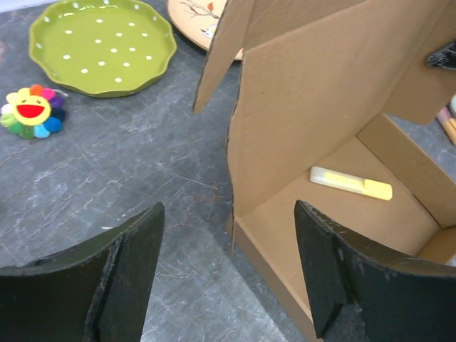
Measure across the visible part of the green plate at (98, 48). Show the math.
True size ≈ 19.2 cm
Opposite edges: (29, 48), (176, 48)
Size in pixels = 176 - 29 = 147 px
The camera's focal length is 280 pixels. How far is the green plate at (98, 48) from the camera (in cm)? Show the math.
Distance = focal length * true size / size in pixels = 280 * 19.2 / 147 = 36.6 cm
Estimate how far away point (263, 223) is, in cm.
35.1
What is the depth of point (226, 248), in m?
0.332
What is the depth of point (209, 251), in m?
0.327
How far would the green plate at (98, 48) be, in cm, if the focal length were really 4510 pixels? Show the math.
Distance = focal length * true size / size in pixels = 4510 * 19.2 / 147 = 589.1 cm
